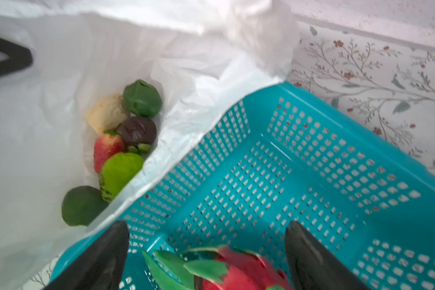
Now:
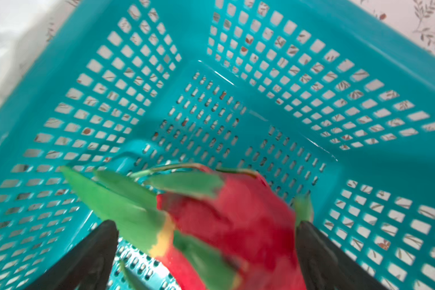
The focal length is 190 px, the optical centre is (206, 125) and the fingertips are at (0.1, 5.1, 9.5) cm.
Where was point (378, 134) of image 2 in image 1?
[386, 199]
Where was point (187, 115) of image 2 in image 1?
[249, 167]
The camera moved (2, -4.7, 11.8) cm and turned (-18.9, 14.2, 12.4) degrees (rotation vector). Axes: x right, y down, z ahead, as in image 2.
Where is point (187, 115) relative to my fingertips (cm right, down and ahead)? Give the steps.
In image 1: (249, 167)
Lens distortion: small, but non-square pixels can throw off triangulation
Estimated depth: about 20.3 cm
Right of the camera = (x - centre x) * depth / focal length = (187 - 206) * 20.3 / 190 = -2.0 cm
Down from the camera = (y - centre y) * depth / focal length = (115 - 125) * 20.3 / 190 = -1.1 cm
From the fingertips = (right, down, depth) - fingertips = (-2.0, -1.1, 20.3) - (0.1, 5.1, 9.5) = (-2.1, -6.2, 10.8) cm
Would closing now pinch that exact spot? no
